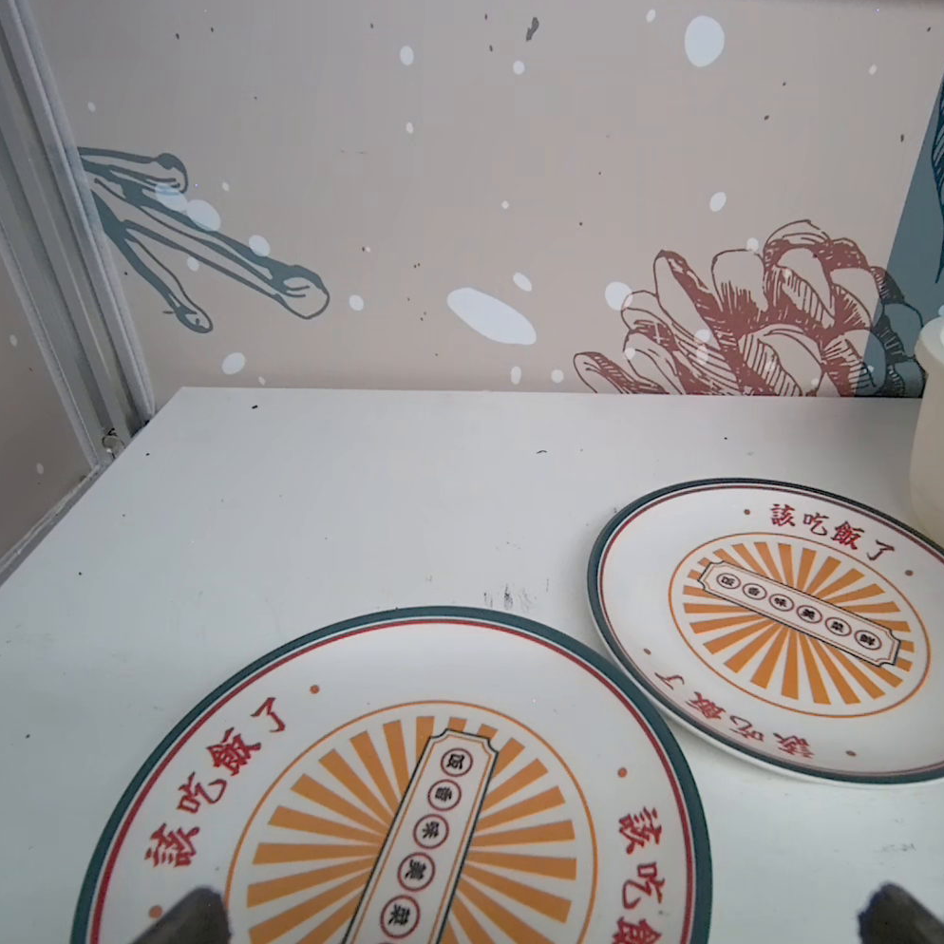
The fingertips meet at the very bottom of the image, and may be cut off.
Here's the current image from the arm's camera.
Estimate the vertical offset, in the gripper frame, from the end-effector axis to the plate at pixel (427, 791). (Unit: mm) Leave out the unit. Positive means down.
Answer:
81
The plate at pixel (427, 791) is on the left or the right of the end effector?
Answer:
left
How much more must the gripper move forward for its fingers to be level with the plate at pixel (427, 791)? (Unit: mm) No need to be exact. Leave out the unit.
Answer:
103
